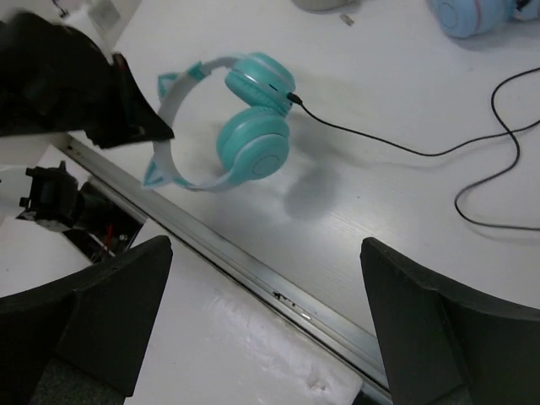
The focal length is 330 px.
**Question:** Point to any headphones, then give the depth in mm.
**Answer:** x=254, y=139, 333 mm

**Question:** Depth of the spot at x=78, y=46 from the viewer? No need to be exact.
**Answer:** roughly 314 mm

